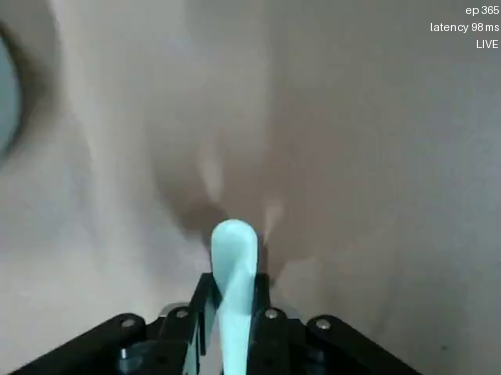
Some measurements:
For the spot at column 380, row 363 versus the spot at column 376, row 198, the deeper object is the spot at column 376, row 198.
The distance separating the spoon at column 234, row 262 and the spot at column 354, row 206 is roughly 6.4 cm.
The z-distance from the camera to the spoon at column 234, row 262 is 14.2 cm.
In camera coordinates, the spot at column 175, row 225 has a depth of 15.8 cm.
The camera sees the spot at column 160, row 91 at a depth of 13.7 cm.
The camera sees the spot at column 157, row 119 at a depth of 14.1 cm.
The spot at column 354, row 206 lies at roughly 15.0 cm from the camera.
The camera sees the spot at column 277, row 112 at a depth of 13.8 cm.
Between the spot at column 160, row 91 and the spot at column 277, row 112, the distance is 5.4 cm.
